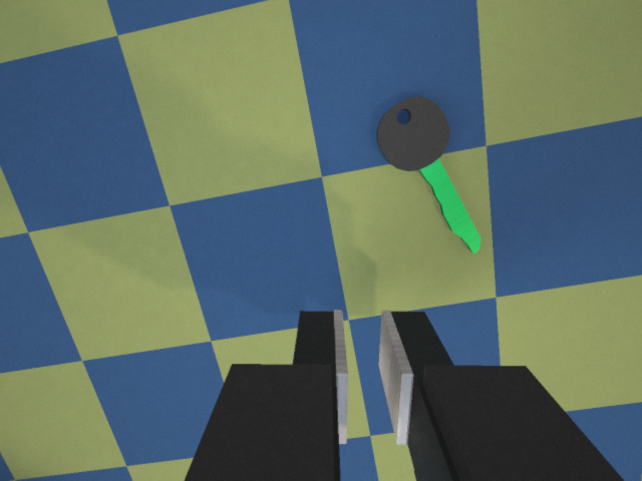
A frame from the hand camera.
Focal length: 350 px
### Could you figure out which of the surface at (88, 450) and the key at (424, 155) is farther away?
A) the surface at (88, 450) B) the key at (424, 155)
A) the surface at (88, 450)

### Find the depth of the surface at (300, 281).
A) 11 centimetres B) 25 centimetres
A) 11 centimetres

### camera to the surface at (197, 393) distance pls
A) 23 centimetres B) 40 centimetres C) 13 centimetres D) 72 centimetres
C) 13 centimetres

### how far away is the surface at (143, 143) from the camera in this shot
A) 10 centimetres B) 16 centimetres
A) 10 centimetres

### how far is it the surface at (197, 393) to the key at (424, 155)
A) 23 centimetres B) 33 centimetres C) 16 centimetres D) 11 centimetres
D) 11 centimetres

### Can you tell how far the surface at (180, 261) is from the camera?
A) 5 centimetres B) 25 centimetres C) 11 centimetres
C) 11 centimetres

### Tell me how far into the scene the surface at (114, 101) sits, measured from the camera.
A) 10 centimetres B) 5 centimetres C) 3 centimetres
A) 10 centimetres

